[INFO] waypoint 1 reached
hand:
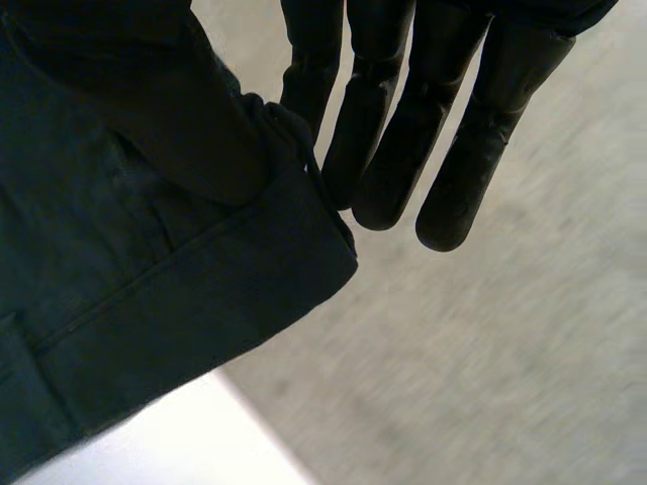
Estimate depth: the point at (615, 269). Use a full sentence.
Seen from the camera, the point at (615, 269) lies at a depth of 589 millimeters.
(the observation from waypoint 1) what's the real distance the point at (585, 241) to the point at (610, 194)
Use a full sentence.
The 3D distance between the point at (585, 241) and the point at (610, 194) comes to 80 millimeters.
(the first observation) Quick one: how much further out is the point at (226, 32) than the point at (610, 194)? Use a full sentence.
Seen from the camera, the point at (226, 32) lies further off than the point at (610, 194) by about 241 millimeters.
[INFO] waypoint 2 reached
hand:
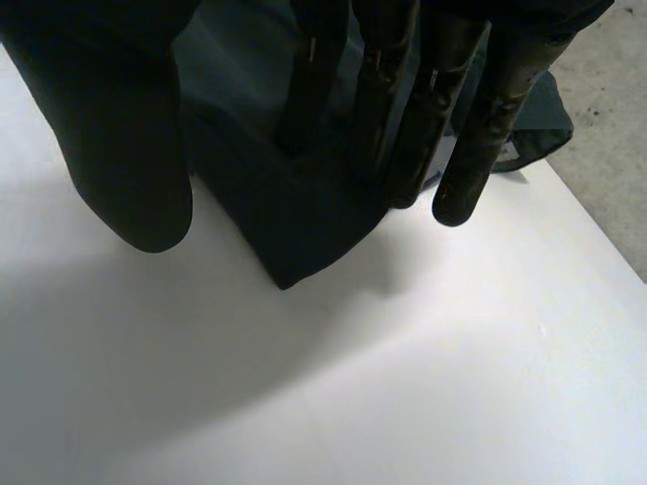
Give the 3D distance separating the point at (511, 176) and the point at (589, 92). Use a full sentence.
The distance of the point at (511, 176) from the point at (589, 92) is about 188 millimeters.
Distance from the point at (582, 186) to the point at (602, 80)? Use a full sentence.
The point at (582, 186) lies at a distance from the point at (602, 80) of about 133 millimeters.
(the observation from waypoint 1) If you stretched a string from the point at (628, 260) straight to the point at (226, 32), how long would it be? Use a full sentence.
The distance of the point at (628, 260) from the point at (226, 32) is about 848 millimeters.
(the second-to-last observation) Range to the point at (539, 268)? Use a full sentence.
The distance between the camera and the point at (539, 268) comes out to 620 millimeters.
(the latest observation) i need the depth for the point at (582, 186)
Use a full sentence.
In camera coordinates, the point at (582, 186) has a depth of 524 millimeters.
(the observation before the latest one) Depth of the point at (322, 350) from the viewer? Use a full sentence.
The distance between the lens and the point at (322, 350) is 708 millimeters.
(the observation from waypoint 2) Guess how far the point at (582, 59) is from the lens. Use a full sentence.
From where the picture was taken, the point at (582, 59) is about 509 millimeters away.
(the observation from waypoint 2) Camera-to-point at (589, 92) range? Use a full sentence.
Judging by eye, the point at (589, 92) is 508 millimeters from the camera.
